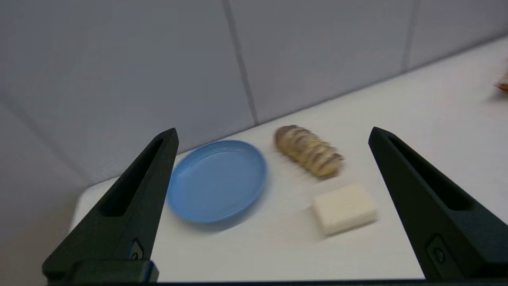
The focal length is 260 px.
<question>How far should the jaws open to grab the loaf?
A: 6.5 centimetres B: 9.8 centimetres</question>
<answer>A</answer>
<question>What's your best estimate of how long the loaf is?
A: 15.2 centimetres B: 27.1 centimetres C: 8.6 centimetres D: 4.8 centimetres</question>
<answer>A</answer>
